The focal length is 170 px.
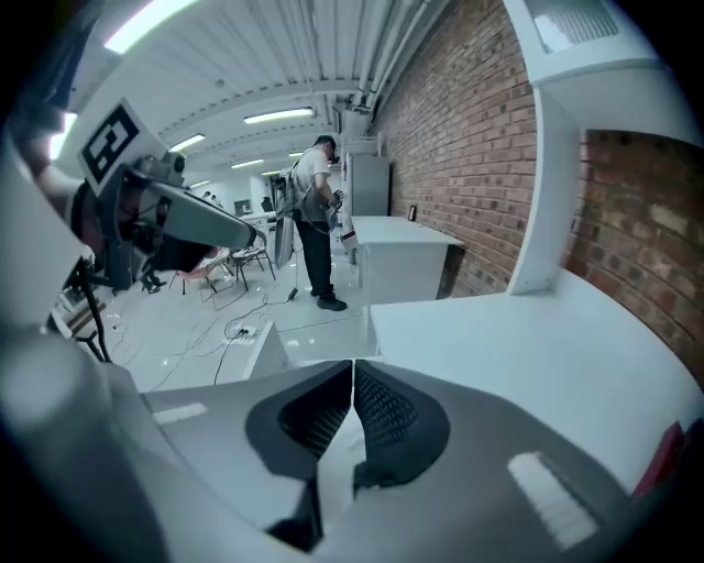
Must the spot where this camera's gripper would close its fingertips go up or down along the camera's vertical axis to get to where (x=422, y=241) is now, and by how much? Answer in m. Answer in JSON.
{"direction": "up", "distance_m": 0.247}

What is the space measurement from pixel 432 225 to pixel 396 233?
42.9cm

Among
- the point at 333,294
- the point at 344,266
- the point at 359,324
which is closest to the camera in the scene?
the point at 359,324

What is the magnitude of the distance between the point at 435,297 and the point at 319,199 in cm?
107.9

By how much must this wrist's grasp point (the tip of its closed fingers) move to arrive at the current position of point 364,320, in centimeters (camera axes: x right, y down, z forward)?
(9.6, 29.2, 119.7)

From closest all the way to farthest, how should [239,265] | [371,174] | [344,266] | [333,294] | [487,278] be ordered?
1. [487,278]
2. [333,294]
3. [239,265]
4. [371,174]
5. [344,266]

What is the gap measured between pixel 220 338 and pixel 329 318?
3.064 ft

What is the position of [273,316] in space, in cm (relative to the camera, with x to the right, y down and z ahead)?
(-71.3, 34.4, 137.4)

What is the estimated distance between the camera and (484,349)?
0.210 metres

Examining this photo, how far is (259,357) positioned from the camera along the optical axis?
0.763 feet

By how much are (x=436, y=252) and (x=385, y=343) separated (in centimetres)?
79.5

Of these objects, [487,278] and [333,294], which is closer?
[487,278]

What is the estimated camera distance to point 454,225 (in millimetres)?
928

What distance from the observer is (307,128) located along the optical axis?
3243 millimetres

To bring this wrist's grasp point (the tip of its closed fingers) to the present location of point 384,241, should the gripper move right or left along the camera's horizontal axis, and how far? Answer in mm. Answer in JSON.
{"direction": "right", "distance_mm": 164}

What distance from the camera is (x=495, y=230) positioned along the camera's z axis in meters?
0.623

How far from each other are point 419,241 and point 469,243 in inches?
11.78

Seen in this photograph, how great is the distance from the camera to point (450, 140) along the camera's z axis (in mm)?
792

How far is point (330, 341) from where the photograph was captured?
114.3 cm

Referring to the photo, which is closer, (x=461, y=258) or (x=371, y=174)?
(x=461, y=258)

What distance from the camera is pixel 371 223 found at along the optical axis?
1.344 metres

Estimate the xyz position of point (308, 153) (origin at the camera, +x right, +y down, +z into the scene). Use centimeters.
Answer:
(-35.0, -96.8, 109.4)

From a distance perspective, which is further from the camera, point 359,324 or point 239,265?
point 239,265

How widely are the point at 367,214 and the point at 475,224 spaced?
1.574 m

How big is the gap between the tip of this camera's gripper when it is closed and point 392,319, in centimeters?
19.6

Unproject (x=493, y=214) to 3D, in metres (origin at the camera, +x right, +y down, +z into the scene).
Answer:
(0.661, -0.297, 0.622)

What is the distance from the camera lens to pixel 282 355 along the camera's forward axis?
0.317 m
